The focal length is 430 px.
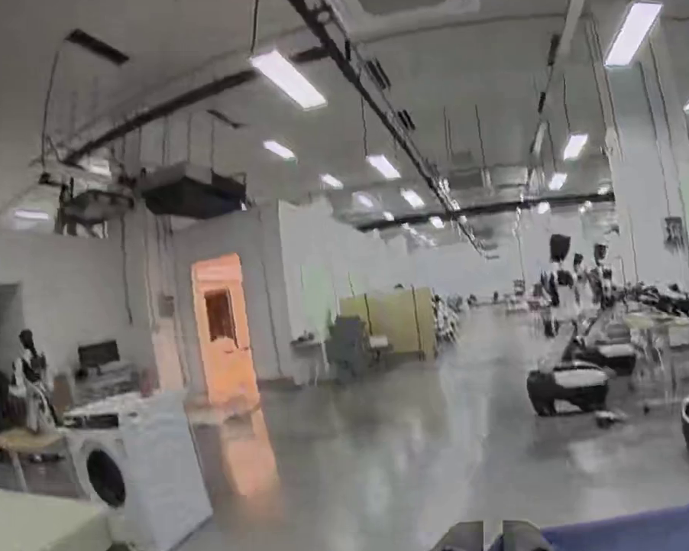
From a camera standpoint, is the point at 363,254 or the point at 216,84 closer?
the point at 216,84

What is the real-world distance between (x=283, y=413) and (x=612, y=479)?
421.2 centimetres

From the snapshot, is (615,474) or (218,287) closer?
(615,474)

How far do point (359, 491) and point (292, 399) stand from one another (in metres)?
3.606

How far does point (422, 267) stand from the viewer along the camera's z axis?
787.7cm

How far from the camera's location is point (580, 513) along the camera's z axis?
5.531 feet

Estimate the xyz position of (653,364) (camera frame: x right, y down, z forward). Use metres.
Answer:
(3.158, 0.877, 3.608)

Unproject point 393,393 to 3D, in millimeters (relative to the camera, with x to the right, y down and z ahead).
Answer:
(575, 1480, 5311)

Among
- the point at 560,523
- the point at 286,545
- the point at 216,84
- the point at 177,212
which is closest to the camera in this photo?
the point at 560,523

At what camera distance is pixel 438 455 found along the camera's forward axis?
302.8cm

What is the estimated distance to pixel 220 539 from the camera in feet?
7.360

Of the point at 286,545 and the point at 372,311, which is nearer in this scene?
the point at 286,545

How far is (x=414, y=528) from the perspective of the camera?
2.022 meters

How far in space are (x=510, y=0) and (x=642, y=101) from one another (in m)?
2.301

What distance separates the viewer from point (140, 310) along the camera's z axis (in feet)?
23.949

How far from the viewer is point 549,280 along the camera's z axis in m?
3.276

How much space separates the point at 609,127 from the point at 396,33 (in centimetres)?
337.0

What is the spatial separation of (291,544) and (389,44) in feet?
21.565

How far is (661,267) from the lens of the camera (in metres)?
4.486

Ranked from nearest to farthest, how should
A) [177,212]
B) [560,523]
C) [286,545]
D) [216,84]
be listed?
[560,523], [286,545], [216,84], [177,212]

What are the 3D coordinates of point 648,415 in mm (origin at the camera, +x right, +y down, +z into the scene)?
(2305, 1066, 2626)

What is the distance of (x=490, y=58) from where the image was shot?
6394 millimetres

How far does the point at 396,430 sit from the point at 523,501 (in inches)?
76.79
